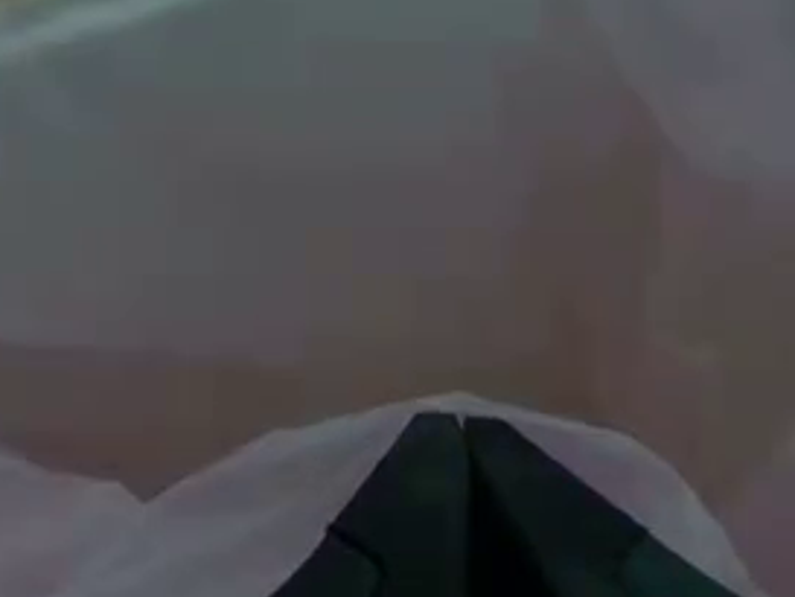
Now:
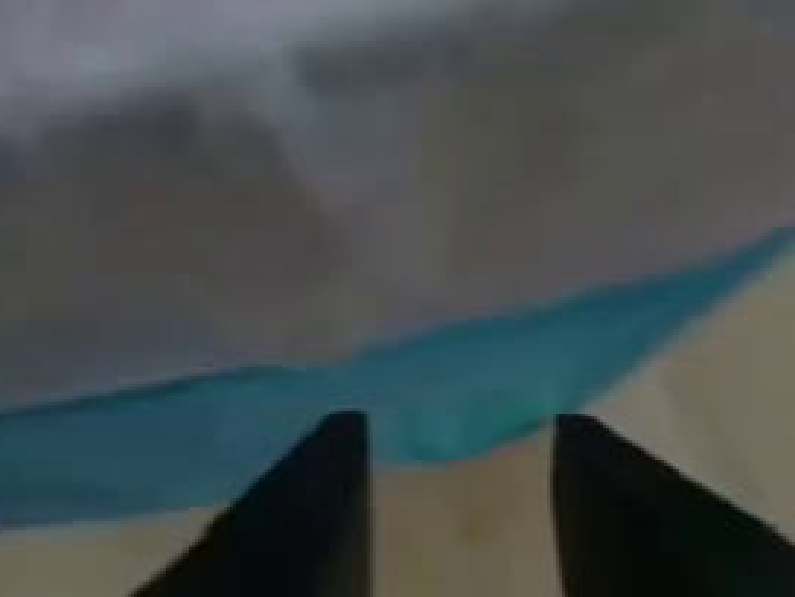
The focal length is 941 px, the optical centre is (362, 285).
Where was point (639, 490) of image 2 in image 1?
on the gripper
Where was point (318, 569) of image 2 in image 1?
on the gripper
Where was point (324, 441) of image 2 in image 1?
on the gripper
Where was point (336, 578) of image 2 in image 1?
on the gripper
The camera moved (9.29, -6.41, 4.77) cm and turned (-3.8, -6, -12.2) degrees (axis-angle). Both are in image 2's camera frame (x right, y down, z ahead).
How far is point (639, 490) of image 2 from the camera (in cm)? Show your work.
In image 1: it moves with the camera, so can't triangulate
Estimated depth: about 8.0 cm
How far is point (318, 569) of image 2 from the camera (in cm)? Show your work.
In image 1: it moves with the camera, so can't triangulate
Estimated depth: about 6.8 cm
